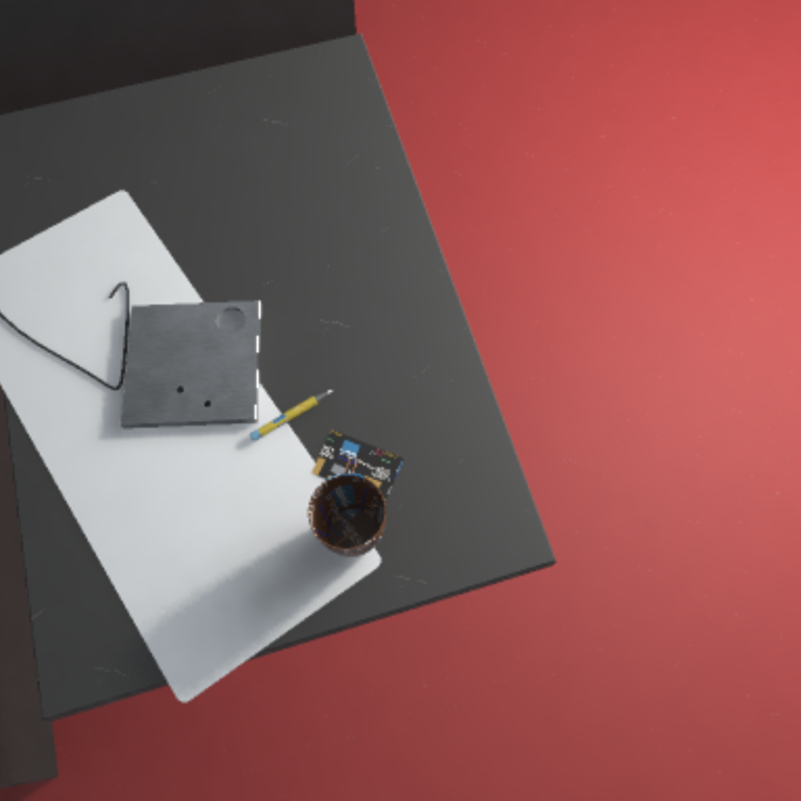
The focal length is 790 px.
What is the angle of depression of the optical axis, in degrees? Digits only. 68
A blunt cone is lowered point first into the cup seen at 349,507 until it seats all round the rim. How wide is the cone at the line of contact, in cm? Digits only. 7.1
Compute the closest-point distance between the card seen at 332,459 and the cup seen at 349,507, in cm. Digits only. 1.5
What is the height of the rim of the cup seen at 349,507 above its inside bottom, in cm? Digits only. 9.0
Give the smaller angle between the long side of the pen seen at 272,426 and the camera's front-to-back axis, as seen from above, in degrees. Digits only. 59
